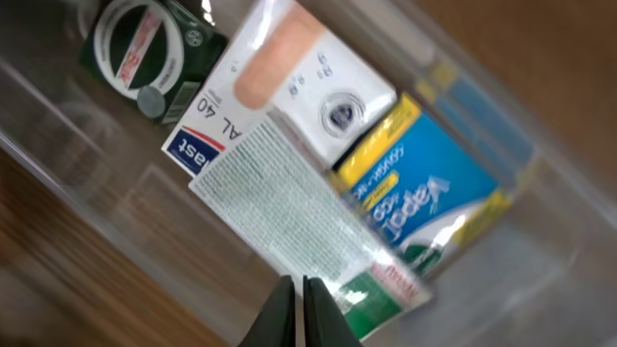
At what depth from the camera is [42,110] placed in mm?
224

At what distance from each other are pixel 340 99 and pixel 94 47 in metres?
0.14

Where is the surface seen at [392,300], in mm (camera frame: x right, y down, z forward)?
(43, 66, 164)

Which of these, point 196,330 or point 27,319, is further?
point 27,319

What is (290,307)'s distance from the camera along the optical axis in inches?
2.82

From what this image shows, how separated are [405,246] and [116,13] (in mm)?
203

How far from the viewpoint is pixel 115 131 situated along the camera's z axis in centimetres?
22.0

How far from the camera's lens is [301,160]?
0.15 metres

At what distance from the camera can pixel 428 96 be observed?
0.19m

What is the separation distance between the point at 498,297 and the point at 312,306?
19.1cm

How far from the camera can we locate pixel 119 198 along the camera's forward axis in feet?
0.75

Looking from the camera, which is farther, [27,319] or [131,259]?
[27,319]

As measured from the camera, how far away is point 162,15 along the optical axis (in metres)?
0.17

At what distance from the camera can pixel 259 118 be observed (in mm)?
163

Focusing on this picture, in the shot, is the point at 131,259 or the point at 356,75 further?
the point at 131,259

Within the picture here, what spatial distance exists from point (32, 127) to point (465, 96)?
296 mm

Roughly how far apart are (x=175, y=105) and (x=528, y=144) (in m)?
0.21

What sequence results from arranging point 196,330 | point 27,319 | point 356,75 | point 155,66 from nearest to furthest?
point 356,75, point 155,66, point 196,330, point 27,319

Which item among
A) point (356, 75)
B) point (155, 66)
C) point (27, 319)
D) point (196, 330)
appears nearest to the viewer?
point (356, 75)

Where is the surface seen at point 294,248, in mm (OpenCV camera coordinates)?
(-7, 38, 162)

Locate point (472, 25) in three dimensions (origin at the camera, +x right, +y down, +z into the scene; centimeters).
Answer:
(9.3, -8.4, 18.0)

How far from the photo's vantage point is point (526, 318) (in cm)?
20.8

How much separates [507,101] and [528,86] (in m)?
0.01
